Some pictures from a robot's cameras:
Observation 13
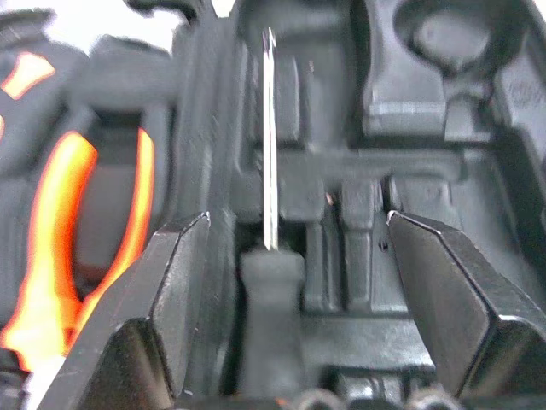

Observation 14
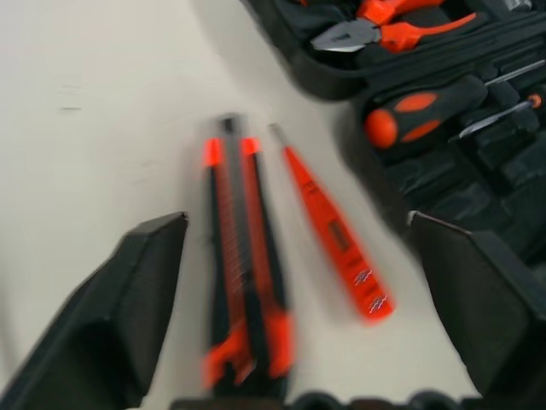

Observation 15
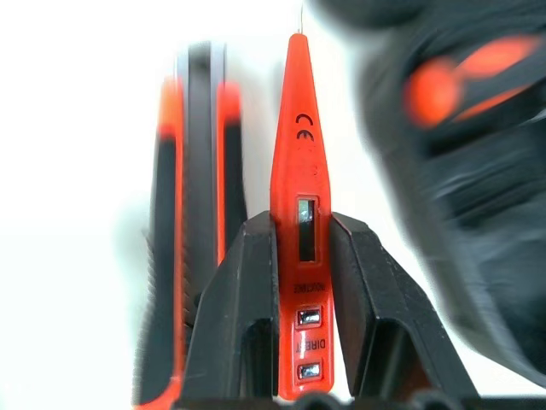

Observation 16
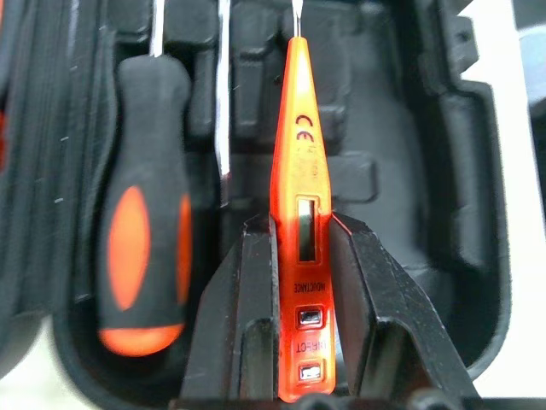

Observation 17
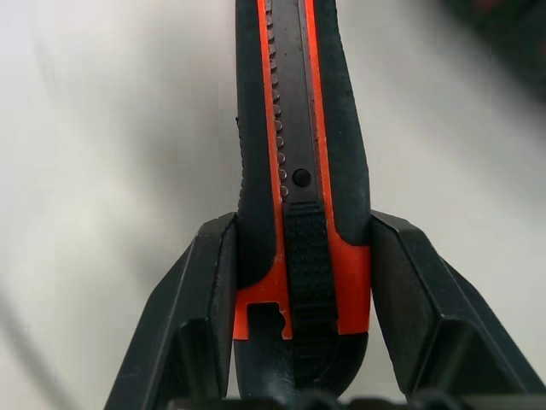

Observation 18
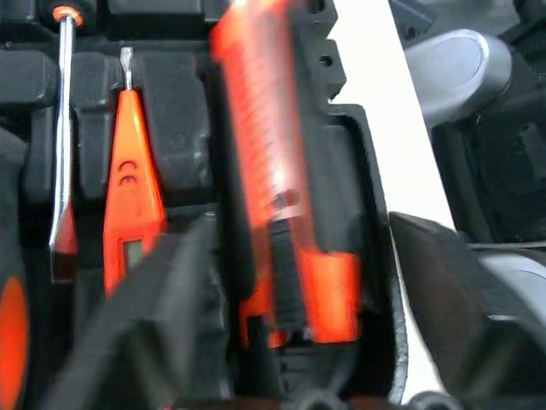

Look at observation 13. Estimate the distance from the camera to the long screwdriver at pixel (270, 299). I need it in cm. Estimated at 10.3 cm.
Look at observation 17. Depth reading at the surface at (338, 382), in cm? 8.7 cm.
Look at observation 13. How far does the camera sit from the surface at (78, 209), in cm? 12.5 cm from the camera.
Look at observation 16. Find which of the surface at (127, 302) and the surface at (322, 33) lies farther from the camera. The surface at (322, 33) is further away.
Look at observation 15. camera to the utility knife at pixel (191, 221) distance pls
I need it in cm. The camera is 12.2 cm from the utility knife at pixel (191, 221).
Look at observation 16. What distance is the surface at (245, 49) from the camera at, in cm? It's 11.3 cm away.
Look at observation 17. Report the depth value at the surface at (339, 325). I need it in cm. I'd estimate 8.6 cm.
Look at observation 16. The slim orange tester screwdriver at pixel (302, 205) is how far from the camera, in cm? It's about 9.0 cm away.
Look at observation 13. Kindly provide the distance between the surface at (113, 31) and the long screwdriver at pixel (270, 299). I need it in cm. Best guess: 14.1 cm.
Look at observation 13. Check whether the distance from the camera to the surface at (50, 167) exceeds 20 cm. No.
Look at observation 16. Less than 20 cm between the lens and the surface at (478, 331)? Yes.
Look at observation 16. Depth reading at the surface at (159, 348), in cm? 8.7 cm, roughly.
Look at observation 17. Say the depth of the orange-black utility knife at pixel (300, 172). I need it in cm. 8.9 cm from the camera.
